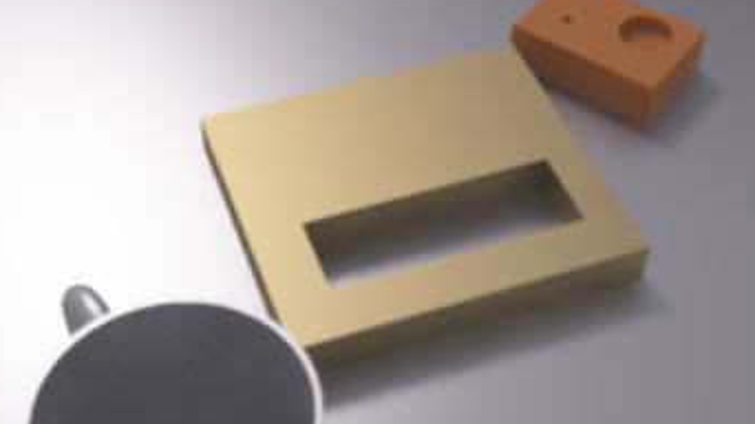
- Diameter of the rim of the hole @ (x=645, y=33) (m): 0.022 meters
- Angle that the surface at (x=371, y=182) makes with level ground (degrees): 0°
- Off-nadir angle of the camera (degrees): 42°
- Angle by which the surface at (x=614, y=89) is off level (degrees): 90°
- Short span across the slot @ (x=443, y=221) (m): 0.032 meters
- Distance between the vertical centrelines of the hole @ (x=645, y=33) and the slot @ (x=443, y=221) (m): 0.133 meters
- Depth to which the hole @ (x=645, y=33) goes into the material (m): 0.006 meters
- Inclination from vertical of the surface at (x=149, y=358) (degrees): 2°
